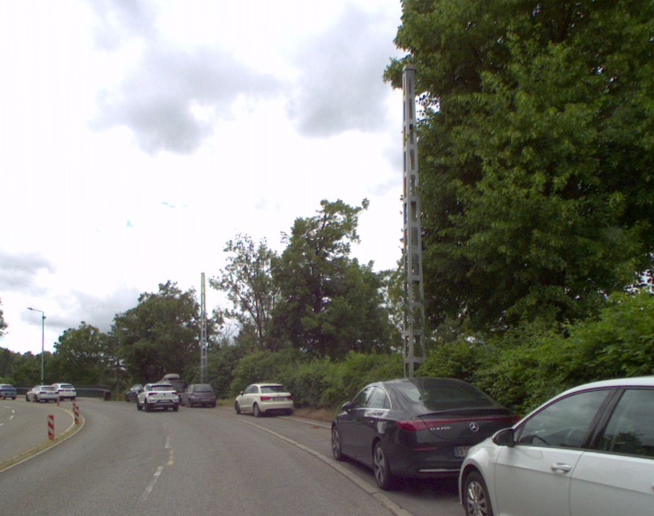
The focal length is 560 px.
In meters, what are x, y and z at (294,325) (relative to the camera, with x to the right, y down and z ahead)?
(-1.74, 3.37, 28.45)

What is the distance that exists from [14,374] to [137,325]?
3612 cm

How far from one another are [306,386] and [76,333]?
169 feet

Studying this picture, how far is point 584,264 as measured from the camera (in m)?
11.9

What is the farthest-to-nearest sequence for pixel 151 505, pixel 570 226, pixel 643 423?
pixel 570 226 → pixel 151 505 → pixel 643 423

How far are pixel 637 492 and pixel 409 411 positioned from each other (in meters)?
4.14

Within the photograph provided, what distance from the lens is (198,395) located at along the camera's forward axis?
32326mm

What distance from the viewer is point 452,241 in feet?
49.8

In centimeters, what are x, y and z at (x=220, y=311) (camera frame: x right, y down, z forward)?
(-980, 474, 5017)

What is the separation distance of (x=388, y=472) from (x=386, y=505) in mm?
721

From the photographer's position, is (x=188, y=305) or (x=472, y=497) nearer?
(x=472, y=497)

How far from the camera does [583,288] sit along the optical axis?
1199cm

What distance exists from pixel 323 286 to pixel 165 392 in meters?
10.0

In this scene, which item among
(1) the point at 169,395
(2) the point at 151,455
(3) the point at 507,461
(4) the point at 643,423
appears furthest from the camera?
(1) the point at 169,395

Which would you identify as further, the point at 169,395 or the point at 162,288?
the point at 162,288

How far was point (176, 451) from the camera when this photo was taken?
11.7 m

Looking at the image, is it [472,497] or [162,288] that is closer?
[472,497]

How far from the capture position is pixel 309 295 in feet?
98.0

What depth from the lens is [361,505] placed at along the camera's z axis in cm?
637

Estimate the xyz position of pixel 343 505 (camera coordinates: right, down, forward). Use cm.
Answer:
(20, 292, 638)

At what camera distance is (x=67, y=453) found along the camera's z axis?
11461 mm

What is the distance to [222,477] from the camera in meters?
8.39

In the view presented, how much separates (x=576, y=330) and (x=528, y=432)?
10.3ft
